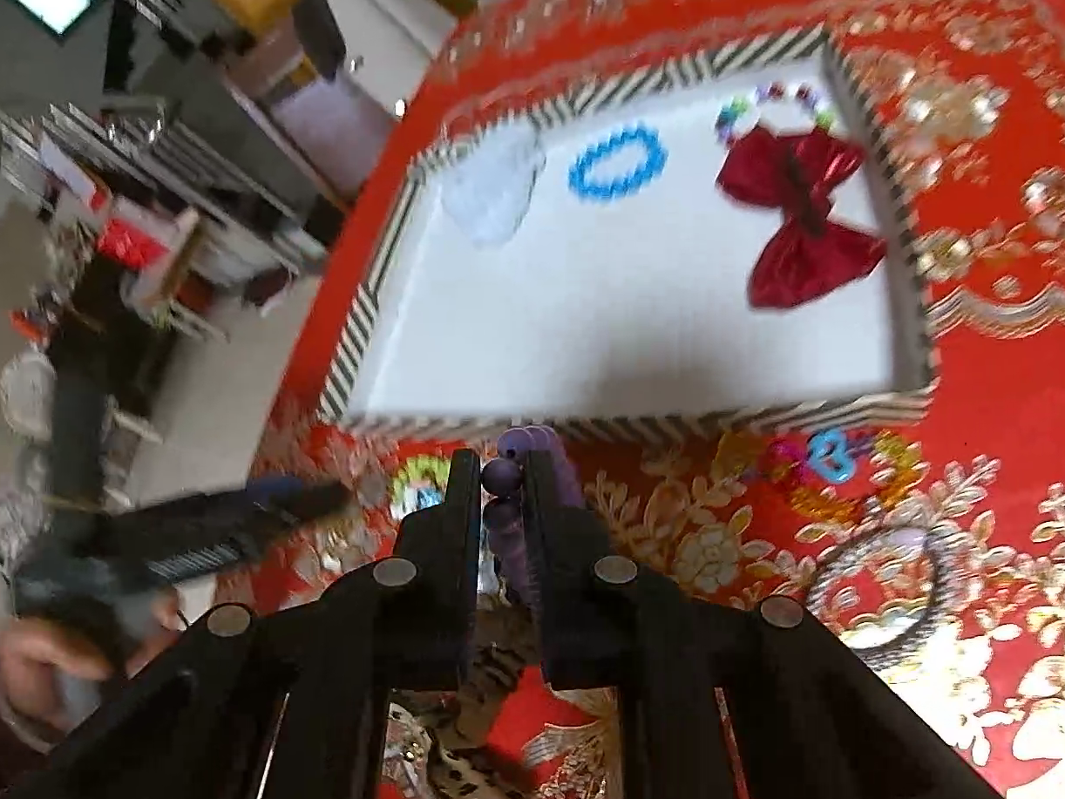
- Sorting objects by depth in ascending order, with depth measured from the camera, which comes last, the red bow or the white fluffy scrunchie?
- The white fluffy scrunchie.
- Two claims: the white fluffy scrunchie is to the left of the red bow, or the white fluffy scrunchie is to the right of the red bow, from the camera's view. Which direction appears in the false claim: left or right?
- Right.
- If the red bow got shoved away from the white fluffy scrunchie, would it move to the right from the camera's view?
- Yes.
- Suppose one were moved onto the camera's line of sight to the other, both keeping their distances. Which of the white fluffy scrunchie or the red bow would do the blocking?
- The red bow.
